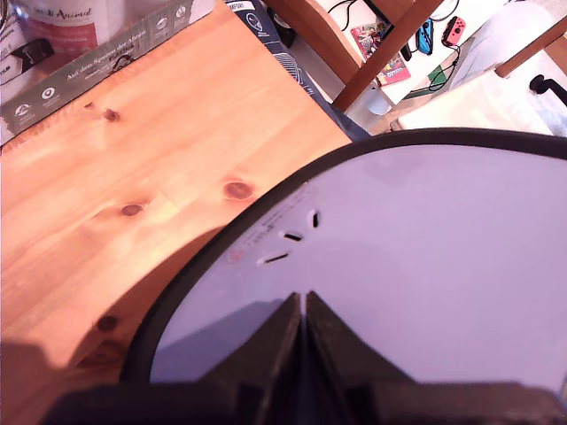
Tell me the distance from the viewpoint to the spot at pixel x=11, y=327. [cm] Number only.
32.5
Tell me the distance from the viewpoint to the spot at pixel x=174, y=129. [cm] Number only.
42.2
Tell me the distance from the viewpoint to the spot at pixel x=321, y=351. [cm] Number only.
9.5
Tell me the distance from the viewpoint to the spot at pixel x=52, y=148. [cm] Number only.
37.6
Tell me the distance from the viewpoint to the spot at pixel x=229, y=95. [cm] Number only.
45.6
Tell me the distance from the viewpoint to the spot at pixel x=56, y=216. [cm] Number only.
36.0
